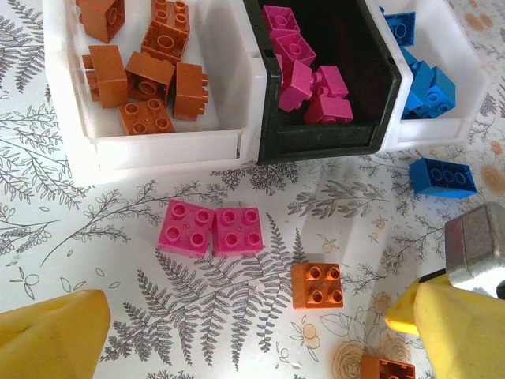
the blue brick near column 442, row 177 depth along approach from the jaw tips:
20.9cm
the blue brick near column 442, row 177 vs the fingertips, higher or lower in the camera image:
higher
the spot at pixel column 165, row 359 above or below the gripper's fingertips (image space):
below
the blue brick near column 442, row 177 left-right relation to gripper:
right
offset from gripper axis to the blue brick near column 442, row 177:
right: 18.3cm; down: 4.9cm
